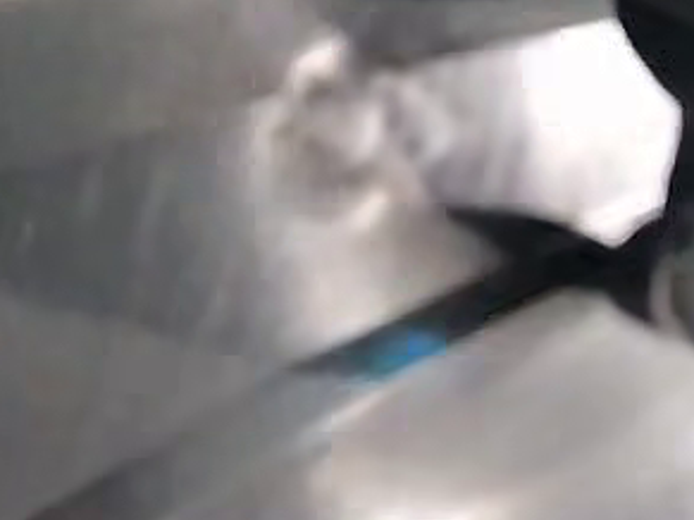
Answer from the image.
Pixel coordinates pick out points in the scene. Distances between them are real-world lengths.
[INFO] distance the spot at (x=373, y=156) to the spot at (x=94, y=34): 53 mm
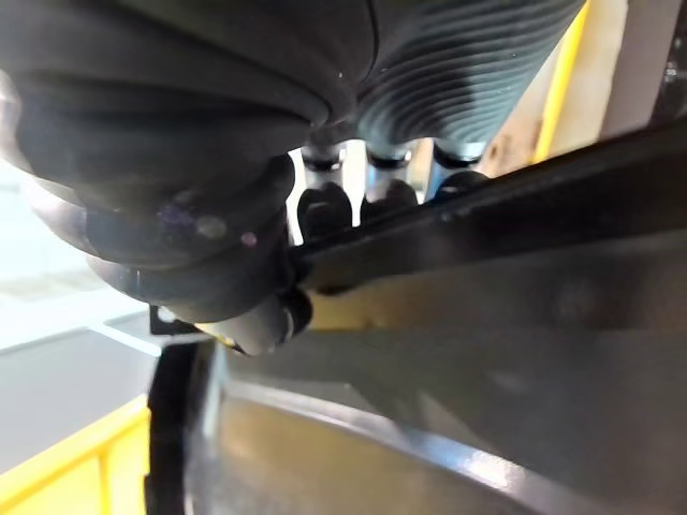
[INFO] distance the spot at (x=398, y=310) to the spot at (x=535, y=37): 69 mm
